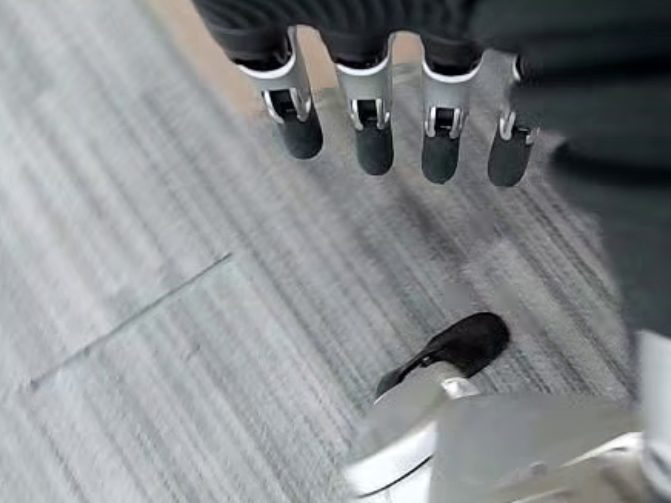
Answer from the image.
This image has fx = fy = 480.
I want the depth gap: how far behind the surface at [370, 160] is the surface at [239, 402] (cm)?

44.6

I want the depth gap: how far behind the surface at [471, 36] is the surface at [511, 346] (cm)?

52.2

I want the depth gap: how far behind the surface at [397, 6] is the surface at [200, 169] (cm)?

64.8

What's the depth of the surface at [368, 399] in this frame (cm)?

61.1

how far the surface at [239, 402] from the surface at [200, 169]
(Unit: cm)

32.7

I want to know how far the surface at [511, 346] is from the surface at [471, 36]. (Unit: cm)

58.2

